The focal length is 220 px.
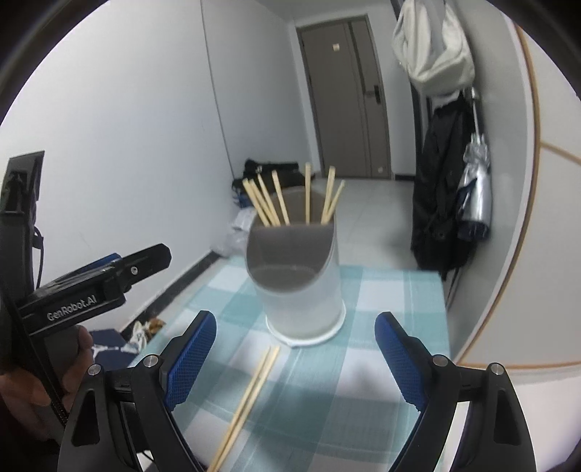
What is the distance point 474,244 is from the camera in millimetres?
436

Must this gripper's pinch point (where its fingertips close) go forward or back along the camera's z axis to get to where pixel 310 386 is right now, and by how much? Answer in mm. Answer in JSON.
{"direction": "forward", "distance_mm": 99}

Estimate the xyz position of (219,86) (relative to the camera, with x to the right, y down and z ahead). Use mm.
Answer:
(-521, -1102, 1128)

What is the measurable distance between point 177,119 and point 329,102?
1.842 m

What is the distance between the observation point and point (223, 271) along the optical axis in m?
0.466

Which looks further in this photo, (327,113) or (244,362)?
(327,113)

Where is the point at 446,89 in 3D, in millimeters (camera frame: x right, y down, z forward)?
(314, -342, 299)

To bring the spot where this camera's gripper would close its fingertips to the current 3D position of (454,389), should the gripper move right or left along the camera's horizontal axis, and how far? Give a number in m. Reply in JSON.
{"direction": "right", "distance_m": 0.053}

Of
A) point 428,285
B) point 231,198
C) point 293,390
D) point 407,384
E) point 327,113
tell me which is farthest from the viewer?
point 327,113

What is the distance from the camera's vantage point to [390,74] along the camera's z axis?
5.374 ft

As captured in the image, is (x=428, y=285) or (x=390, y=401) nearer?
(x=390, y=401)

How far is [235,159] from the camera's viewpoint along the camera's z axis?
1.427 m

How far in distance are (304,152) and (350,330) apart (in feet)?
7.901

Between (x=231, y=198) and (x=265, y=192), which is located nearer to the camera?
(x=265, y=192)

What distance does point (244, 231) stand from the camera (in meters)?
1.374

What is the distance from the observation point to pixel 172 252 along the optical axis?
1074 mm

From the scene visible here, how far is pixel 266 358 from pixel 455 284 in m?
0.604

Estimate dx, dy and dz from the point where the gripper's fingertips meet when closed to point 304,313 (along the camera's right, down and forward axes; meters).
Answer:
(0.006, 0.034, 0.116)

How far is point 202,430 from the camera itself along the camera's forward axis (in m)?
0.180

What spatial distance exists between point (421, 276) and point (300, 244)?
0.241m

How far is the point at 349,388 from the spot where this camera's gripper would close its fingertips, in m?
0.161

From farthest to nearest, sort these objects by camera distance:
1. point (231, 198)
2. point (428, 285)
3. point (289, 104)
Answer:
point (289, 104)
point (231, 198)
point (428, 285)

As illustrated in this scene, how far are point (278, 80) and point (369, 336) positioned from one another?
229.1cm

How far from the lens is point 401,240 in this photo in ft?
4.029

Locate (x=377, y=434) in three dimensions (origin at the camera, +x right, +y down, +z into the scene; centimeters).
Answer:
(8.1, 18.8, 16.0)

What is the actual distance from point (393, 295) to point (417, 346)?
27.8 centimetres

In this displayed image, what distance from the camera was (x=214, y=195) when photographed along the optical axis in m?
1.301
